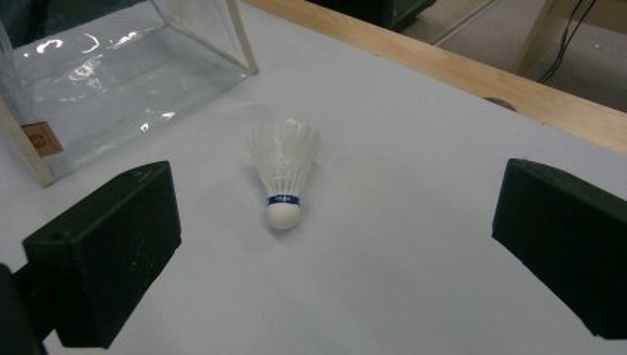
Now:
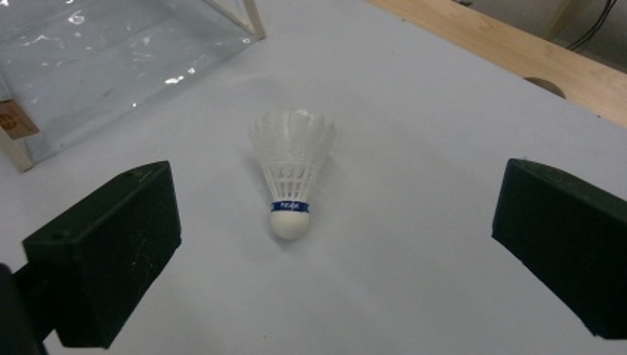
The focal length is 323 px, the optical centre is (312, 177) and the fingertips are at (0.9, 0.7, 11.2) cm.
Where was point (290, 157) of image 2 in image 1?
[282, 158]
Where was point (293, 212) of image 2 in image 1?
[286, 204]
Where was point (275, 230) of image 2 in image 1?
[270, 221]
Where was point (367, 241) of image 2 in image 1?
[352, 230]
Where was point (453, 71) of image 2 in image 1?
[420, 93]
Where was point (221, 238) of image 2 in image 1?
[222, 234]
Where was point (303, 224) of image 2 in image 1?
[295, 216]
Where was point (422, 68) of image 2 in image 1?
[393, 92]
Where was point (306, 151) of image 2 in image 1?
[296, 153]
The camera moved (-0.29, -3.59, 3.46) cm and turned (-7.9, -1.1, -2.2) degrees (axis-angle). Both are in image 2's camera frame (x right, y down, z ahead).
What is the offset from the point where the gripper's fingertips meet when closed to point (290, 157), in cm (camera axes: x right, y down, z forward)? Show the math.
Same point in image 1: (282, 158)
Lens distortion: small
Without the rotation = (282, 158) rotated by (7.9, 1.1, 2.2) degrees = (289, 112)
Parallax in y = 112 - 157 = -45 px
Pixels from centre = 112 - 177 = -65 px
Depth = (focal length · move down - pixels from centre · move ahead) / parallax = (323 · (-3.59) - (-65) · 3.46) / (-45) = (-1159.57 - (-224.9)) / (-45) = -934.67 / (-45) = 20.8 cm
Right of the camera = (x - centre x) · depth / focal length = (290 - 312) · 20.8 / 323 = -1.4 cm
Down from the camera = (y - centre y) · depth / focal length = (157 - 177) · 20.8 / 323 = -1.3 cm
Offset = (right, down, depth) - fingertips = (-1.4, -1.3, 20.8) - (0.9, 0.7, 11.2) = (-2.3, -2.0, 9.6) cm
Is that point where the fingertips would close? no
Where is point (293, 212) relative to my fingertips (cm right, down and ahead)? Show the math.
Same point in image 1: (286, 204)
Lens distortion: small
Without the rotation = (286, 204) rotated by (7.9, 1.1, 2.2) degrees = (292, 158)
Parallax in y = 158 - 212 = -54 px
Pixels from centre = 158 - 177 = -19 px
Depth = (focal length · move down - pixels from centre · move ahead) / parallax = (323 · (-3.59) - (-19) · 3.46) / (-54) = (-1159.57 - (-65.74)) / (-54) = -1093.83 / (-54) = 20.3 cm
Right of the camera = (x - centre x) · depth / focal length = (293 - 312) · 20.3 / 323 = -1.2 cm
Down from the camera = (y - centre y) · depth / focal length = (212 - 177) · 20.3 / 323 = 2.2 cm
Offset = (right, down, depth) - fingertips = (-1.2, 2.2, 20.3) - (0.9, 0.7, 11.2) = (-2.1, 1.5, 9.1) cm
Is that point where the fingertips would close? no
